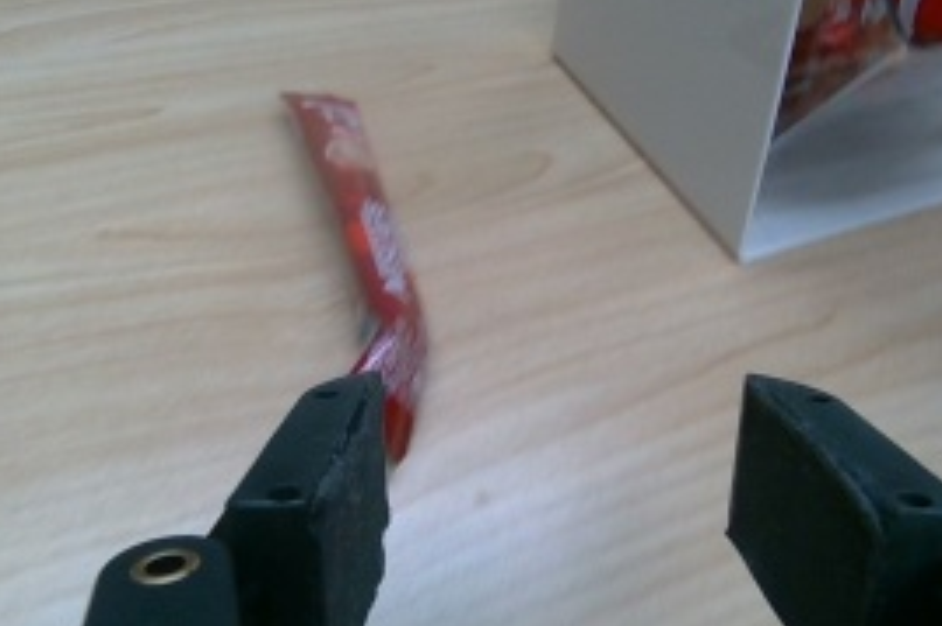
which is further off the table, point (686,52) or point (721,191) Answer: Point (686,52).
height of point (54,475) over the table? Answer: About 0.0 cm.
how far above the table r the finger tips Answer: About 6.1 cm.
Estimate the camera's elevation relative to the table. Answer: About 15.5 cm.
